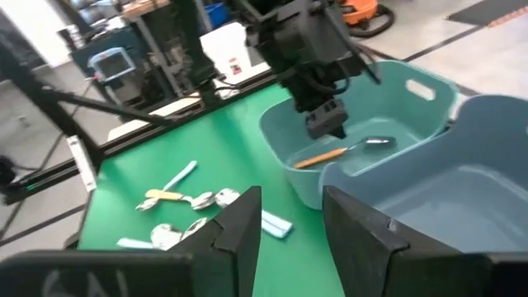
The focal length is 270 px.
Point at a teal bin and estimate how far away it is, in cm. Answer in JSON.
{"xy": [398, 110], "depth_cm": 49.9}
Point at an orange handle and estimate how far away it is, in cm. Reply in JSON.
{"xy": [336, 153], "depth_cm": 49.9}
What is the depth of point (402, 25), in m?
2.722
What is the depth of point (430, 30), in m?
2.463
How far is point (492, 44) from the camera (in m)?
2.011
